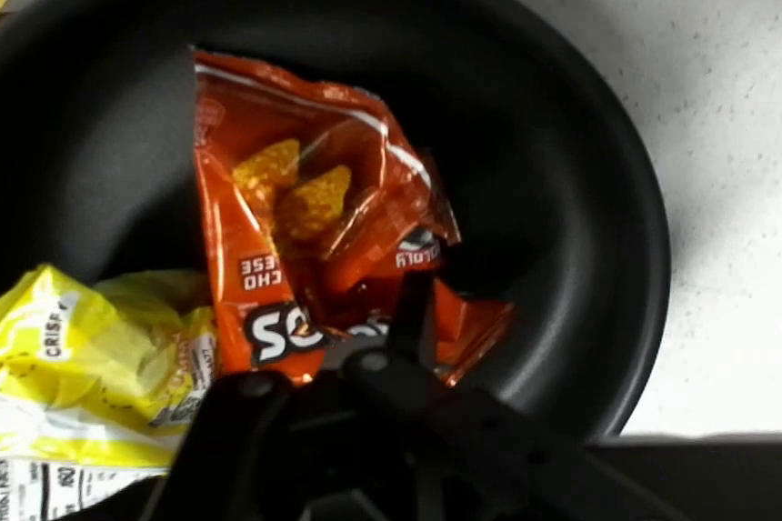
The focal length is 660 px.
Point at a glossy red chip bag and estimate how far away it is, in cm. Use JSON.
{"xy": [327, 219], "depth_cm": 24.8}
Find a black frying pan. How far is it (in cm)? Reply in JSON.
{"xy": [49, 151], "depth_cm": 25.2}
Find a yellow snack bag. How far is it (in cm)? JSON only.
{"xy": [69, 390], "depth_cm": 21.7}
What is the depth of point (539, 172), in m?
0.300
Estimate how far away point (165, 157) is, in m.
0.268
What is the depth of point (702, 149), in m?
0.322
